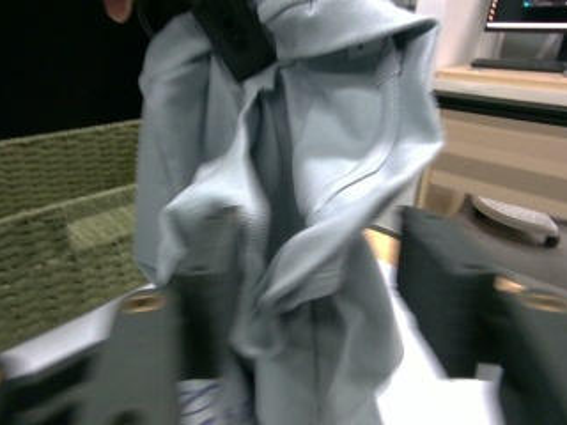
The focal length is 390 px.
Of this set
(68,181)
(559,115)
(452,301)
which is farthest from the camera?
(559,115)

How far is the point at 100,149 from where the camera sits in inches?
23.48

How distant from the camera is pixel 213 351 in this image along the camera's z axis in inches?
2.90

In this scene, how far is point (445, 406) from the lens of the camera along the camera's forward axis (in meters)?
0.29

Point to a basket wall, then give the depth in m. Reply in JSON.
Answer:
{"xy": [9, 231], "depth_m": 0.318}

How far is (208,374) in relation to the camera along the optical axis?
0.07 meters

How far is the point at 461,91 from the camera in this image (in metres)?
1.23

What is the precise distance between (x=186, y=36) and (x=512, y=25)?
1628 mm

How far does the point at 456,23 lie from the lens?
1.29 m

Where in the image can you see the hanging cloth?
[293, 177]

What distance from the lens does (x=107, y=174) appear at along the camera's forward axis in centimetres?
61.4

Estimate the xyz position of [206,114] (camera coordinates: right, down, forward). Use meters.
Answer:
(-0.039, -0.049, 0.193)

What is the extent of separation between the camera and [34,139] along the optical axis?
52.9 centimetres

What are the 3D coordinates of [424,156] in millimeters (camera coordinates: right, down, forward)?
(38, -15, 103)

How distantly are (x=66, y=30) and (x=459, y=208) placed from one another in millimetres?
1780

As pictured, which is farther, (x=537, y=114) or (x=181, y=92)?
(x=537, y=114)

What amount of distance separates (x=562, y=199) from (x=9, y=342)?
141.1 centimetres

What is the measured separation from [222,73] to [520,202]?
1.37m

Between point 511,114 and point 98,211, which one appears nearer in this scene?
point 98,211
